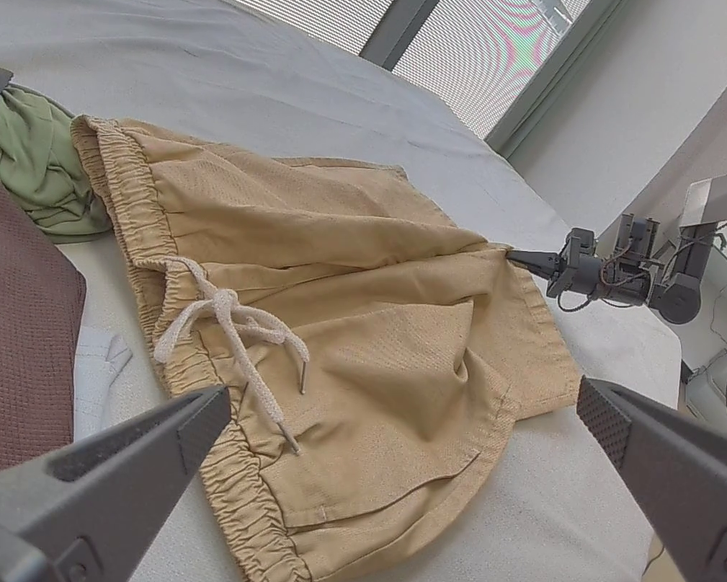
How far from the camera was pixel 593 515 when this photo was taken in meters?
0.31

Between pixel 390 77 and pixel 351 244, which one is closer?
pixel 351 244

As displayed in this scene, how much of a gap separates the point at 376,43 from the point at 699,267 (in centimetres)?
142.2

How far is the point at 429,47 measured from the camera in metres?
1.37

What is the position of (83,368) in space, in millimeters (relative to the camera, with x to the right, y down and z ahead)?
(-144, 47, 172)

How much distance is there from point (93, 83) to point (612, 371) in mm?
813

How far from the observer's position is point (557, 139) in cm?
182.8

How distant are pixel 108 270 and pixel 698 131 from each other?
2394 mm

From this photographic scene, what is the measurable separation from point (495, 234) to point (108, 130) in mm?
614

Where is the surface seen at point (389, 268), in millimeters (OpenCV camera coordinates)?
(24, -20, 344)

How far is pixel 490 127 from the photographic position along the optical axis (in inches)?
77.35

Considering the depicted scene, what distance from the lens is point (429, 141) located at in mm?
869

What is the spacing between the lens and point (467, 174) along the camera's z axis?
846 millimetres

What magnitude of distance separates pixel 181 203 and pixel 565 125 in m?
2.18

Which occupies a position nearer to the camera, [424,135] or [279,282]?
[279,282]

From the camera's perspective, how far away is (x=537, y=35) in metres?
1.51

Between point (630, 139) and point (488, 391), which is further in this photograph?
point (630, 139)

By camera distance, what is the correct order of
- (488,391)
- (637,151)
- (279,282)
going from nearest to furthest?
(279,282), (488,391), (637,151)

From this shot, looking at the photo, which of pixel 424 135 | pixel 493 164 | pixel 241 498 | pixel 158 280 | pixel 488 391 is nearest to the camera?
pixel 241 498

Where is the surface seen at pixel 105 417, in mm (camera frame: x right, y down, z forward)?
(-130, 69, 171)

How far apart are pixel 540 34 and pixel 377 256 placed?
198.1cm

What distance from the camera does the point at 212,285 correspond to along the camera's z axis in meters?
0.21

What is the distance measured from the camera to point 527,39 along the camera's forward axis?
1.52 metres
